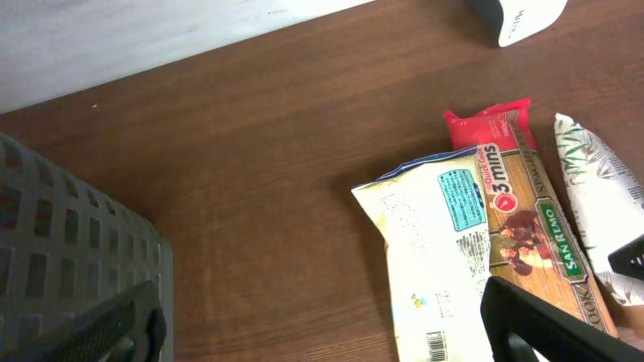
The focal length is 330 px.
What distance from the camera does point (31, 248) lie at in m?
0.19

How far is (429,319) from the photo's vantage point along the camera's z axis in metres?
0.31

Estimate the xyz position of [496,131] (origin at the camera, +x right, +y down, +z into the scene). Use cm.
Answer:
(18.2, -5.3, 34.1)

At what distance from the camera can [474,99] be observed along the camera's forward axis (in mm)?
401

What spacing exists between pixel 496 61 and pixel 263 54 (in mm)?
318

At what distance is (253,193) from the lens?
40.2 centimetres

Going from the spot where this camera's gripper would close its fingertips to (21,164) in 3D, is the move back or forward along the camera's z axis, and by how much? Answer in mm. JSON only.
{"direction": "forward", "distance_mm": 107}

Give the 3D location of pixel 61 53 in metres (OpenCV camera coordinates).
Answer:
(-0.368, -0.180, 0.455)

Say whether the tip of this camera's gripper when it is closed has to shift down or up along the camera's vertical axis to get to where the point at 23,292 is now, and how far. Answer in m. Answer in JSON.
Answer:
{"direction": "down", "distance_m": 0.028}

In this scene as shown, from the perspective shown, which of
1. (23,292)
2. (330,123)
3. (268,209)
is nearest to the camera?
(23,292)

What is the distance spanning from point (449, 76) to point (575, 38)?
0.17 m

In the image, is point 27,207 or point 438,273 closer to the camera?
point 27,207

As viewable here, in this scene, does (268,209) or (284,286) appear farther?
(268,209)

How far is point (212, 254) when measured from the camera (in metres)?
0.38

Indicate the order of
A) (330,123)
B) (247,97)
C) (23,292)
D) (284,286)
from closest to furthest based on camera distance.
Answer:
(23,292), (284,286), (330,123), (247,97)

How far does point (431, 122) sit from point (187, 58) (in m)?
0.37

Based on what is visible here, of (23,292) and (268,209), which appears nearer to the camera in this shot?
(23,292)

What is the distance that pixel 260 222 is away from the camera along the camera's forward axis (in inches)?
15.24

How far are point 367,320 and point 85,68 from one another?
53.0cm

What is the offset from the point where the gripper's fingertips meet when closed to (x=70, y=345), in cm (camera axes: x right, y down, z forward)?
(-4.8, -0.2, -3.2)

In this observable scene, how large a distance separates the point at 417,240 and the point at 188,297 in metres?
0.26

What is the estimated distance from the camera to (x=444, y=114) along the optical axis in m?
0.40

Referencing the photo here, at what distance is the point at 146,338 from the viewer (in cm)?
8.8

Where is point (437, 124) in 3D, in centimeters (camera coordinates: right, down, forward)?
(13.9, -7.0, 39.7)

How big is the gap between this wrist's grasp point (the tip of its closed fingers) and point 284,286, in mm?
277

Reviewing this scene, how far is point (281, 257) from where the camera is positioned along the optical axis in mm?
368

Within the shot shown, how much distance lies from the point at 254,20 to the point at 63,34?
0.827ft
